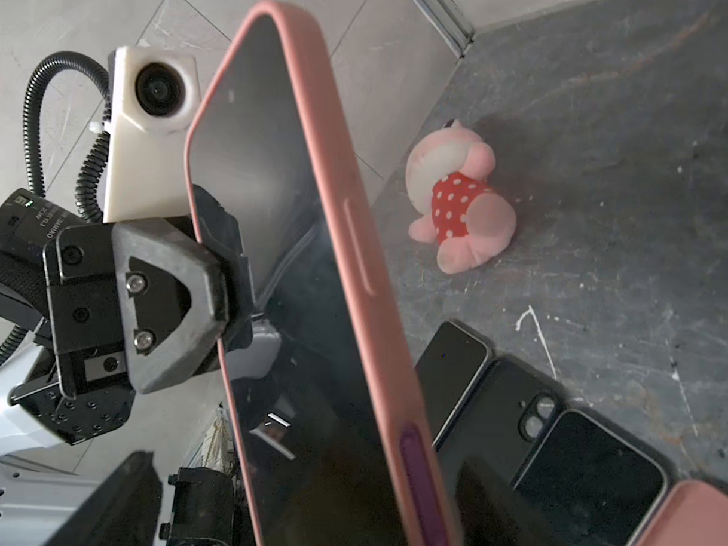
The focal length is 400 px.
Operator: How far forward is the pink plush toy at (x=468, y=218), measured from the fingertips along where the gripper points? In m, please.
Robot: Around 0.308 metres
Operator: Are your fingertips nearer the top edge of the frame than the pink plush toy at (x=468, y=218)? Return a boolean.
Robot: False
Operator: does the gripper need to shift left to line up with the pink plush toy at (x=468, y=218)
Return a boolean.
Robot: False
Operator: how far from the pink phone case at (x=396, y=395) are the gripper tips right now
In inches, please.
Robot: Around 1.8 inches
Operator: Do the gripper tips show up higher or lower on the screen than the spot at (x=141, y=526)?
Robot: Higher
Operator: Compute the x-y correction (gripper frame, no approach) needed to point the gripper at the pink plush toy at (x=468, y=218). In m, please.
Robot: Right by 0.156 metres; down by 0.071 metres
